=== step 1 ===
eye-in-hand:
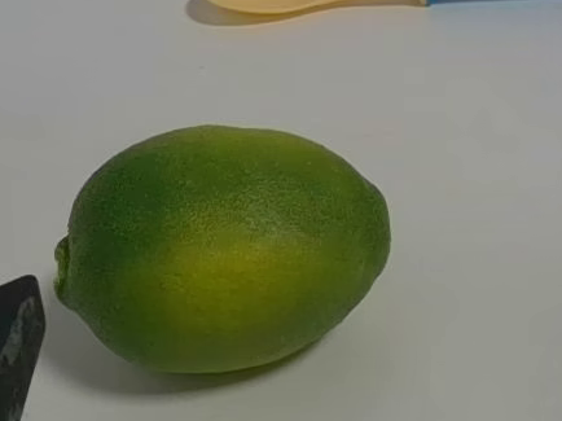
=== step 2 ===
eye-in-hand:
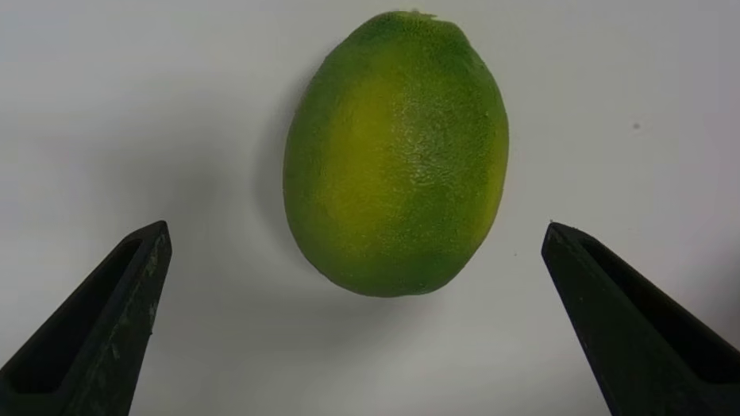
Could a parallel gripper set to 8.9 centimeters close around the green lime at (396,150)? yes
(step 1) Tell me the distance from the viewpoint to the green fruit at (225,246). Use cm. 19.0 centimeters
